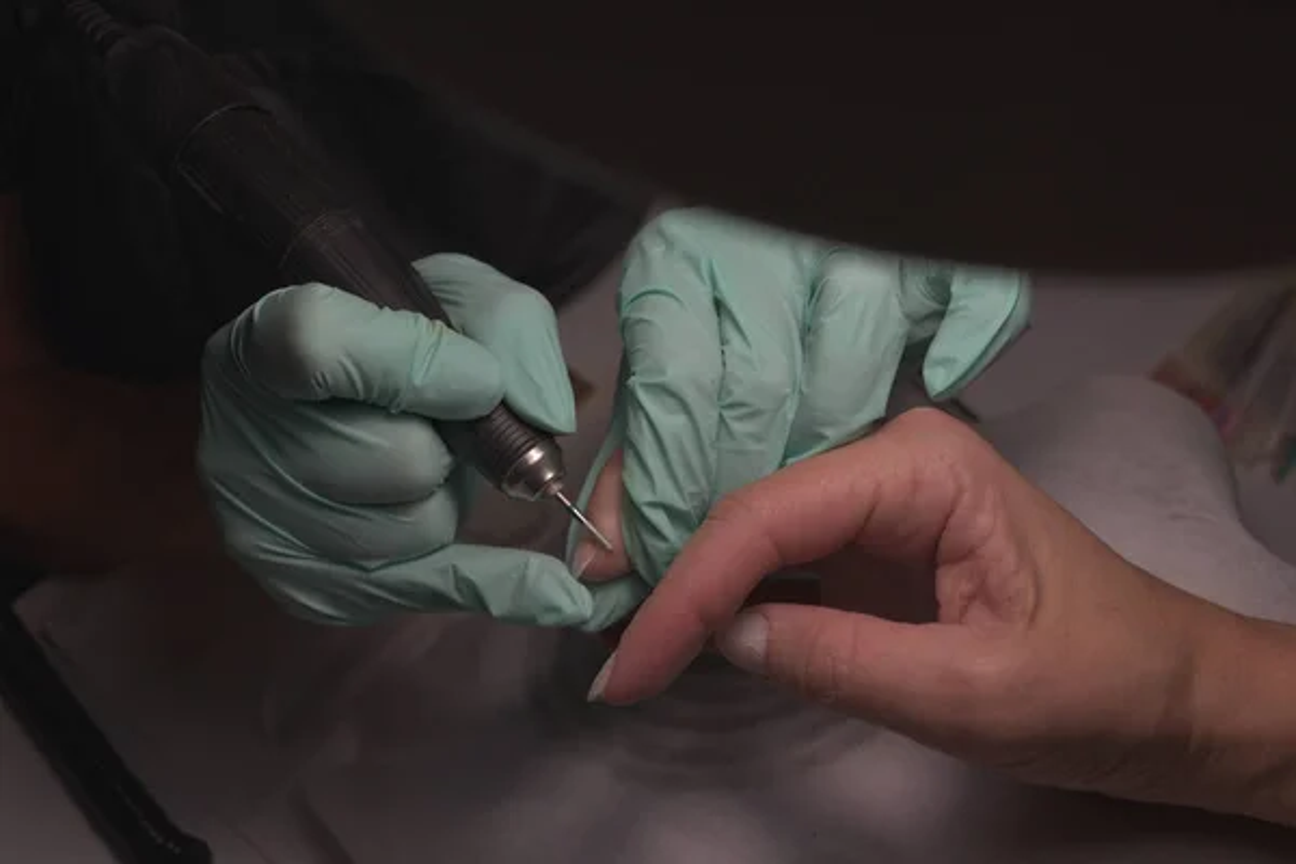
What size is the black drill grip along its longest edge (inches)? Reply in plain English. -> The true length of the black drill grip, not its pixel size, is 5.7 inches.
